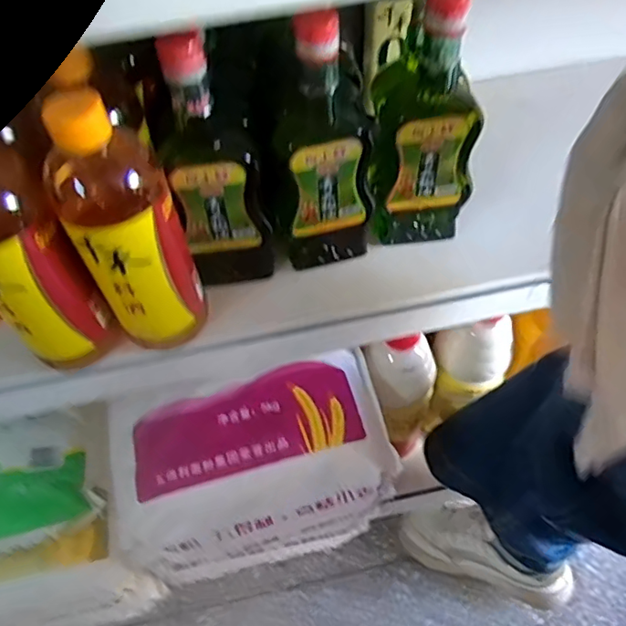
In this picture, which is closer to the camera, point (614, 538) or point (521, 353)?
point (614, 538)

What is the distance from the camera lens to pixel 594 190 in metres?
0.389

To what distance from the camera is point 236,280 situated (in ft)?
1.635

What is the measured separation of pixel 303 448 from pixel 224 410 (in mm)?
88

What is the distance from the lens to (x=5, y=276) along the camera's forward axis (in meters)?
0.365

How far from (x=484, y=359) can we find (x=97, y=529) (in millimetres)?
477

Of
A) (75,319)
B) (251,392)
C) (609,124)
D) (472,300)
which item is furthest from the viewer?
(251,392)

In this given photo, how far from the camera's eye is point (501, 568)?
0.734 metres

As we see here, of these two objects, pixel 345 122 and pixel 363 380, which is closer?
pixel 345 122

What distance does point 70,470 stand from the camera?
2.067ft

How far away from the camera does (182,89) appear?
36.1 centimetres

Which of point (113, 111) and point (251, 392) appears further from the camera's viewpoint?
point (251, 392)

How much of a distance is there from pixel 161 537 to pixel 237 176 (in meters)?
0.348

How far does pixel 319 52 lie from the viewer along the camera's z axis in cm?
35.6

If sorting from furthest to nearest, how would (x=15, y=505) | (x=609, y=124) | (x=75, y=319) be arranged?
(x=15, y=505)
(x=75, y=319)
(x=609, y=124)

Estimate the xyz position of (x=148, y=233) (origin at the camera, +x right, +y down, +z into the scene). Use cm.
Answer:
(-10.9, -5.3, 36.7)

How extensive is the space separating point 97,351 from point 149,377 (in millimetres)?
57

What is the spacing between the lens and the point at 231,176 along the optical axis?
1.355ft

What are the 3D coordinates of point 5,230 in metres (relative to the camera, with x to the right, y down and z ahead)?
(-0.194, -0.052, 0.350)

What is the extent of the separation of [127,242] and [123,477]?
0.290m

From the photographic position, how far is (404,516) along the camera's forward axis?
0.818 meters

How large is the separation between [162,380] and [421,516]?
48.1 centimetres

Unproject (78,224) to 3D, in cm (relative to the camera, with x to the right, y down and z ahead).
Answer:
(-14.6, -5.5, 34.7)
